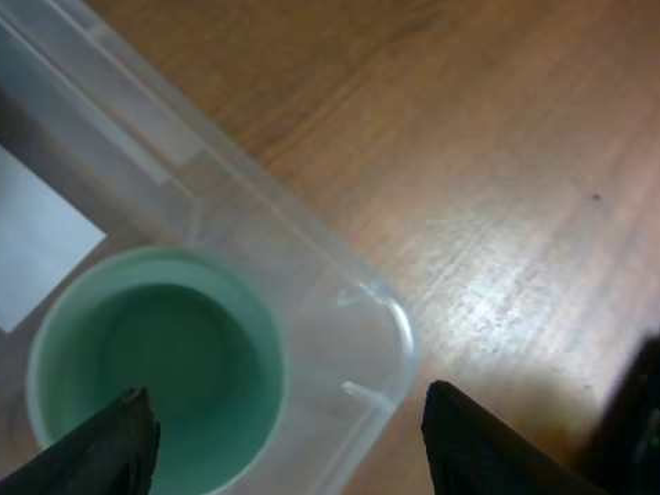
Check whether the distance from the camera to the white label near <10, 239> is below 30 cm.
yes
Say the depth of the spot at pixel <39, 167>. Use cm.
about 24.2 cm
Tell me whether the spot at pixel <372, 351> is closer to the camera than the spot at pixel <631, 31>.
yes
